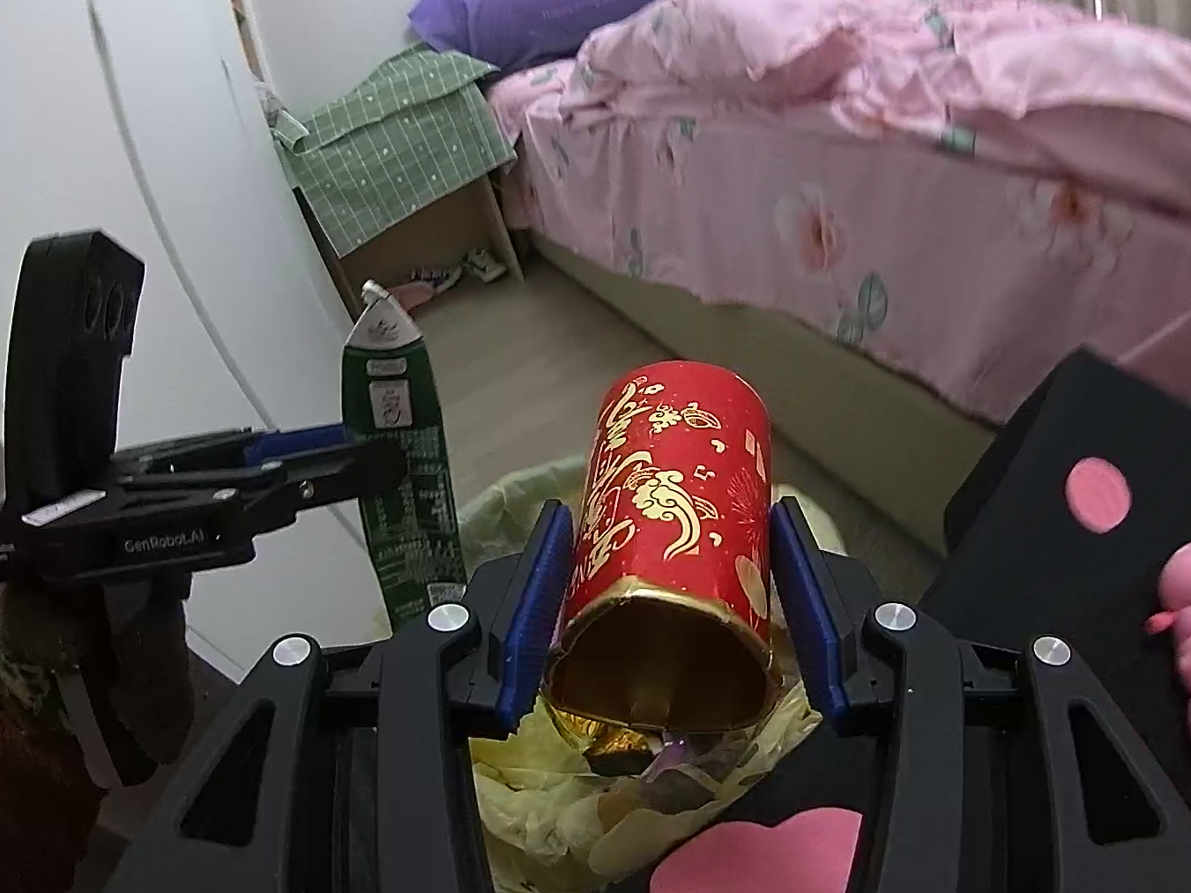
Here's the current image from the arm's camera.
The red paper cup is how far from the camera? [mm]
119 millimetres.

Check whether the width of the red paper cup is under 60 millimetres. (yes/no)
Yes.

